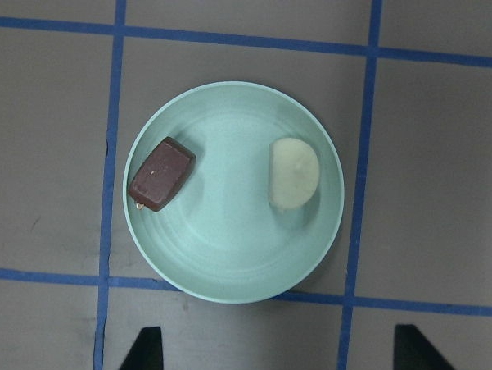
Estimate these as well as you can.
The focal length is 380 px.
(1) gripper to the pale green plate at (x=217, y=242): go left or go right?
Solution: My answer: left.
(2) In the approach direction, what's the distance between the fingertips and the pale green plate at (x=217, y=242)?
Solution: Approximately 207 millimetres.
